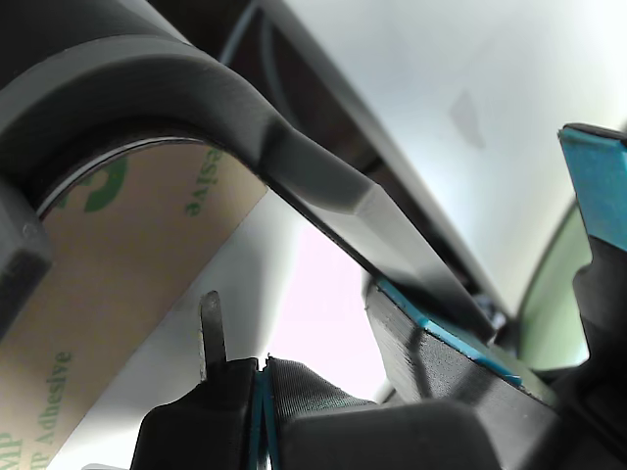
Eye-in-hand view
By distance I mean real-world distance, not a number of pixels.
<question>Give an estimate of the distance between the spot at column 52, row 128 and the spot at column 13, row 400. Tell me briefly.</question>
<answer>roughly 4.4cm</answer>
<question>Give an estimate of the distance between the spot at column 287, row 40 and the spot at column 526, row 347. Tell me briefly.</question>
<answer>roughly 42.7cm</answer>
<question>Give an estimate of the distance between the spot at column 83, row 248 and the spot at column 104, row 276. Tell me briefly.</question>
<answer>roughly 0.7cm</answer>
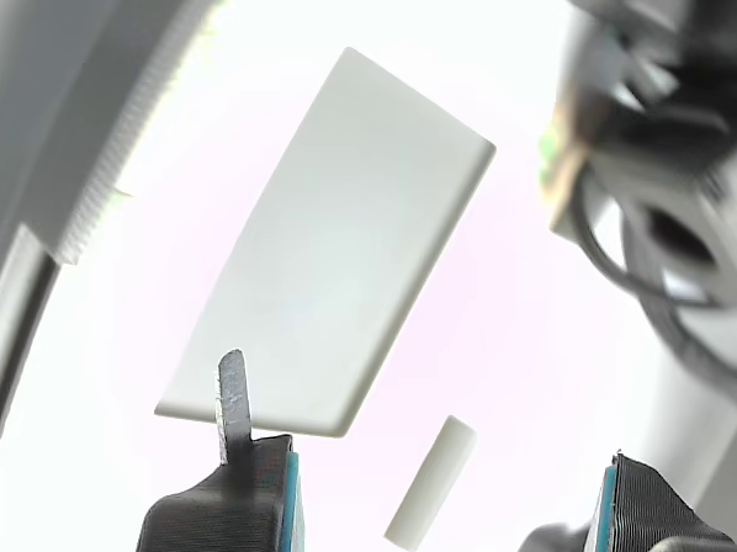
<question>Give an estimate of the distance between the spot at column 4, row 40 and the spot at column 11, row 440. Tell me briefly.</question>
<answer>roughly 9.4cm</answer>
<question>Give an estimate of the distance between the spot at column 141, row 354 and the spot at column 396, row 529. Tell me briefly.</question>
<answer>roughly 14.0cm</answer>
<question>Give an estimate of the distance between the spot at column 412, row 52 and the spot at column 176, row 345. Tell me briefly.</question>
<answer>roughly 9.8cm</answer>
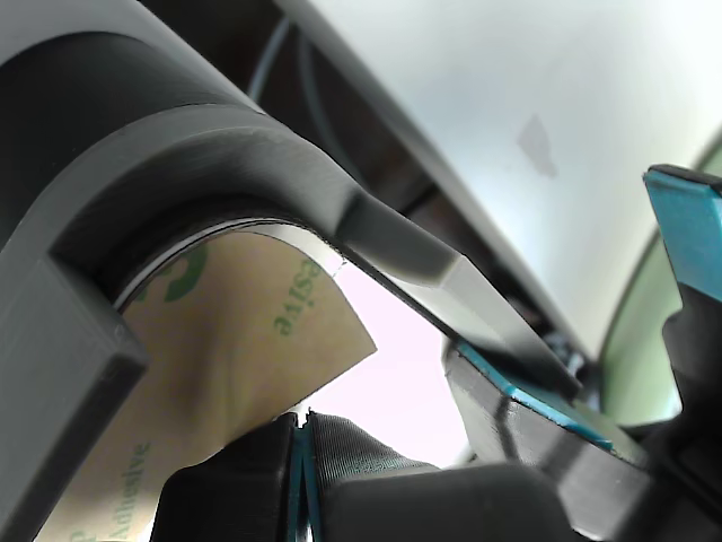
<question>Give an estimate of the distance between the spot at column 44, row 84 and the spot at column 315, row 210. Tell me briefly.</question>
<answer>roughly 5.2cm</answer>
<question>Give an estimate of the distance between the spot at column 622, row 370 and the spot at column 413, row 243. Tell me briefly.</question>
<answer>roughly 50.0cm</answer>
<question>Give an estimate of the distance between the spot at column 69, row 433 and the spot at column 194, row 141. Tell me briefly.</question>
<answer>roughly 4.2cm</answer>
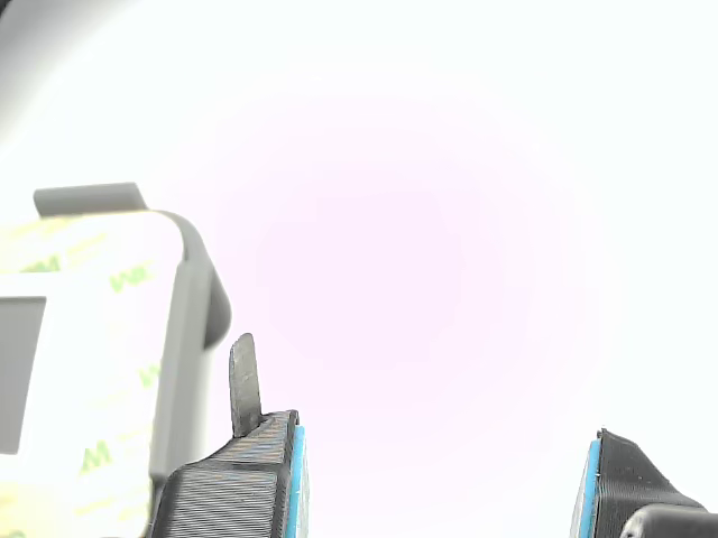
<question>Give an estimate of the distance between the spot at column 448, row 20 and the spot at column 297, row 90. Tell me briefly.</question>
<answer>roughly 10.1cm</answer>
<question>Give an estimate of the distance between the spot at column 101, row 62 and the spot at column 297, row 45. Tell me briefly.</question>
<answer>roughly 12.7cm</answer>
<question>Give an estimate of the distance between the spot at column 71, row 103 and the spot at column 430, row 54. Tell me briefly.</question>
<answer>roughly 21.6cm</answer>
